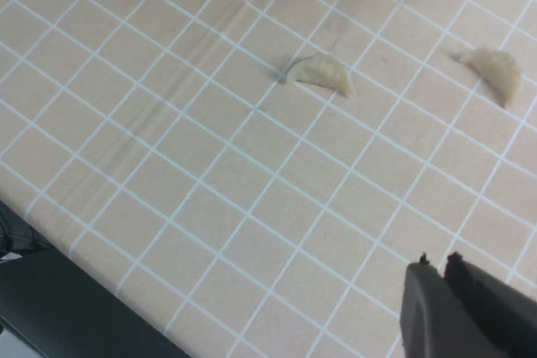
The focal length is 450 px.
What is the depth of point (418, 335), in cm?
8.5
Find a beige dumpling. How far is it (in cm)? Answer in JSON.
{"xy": [320, 71], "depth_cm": 37.6}
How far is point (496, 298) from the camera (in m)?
0.089
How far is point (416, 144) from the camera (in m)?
0.382
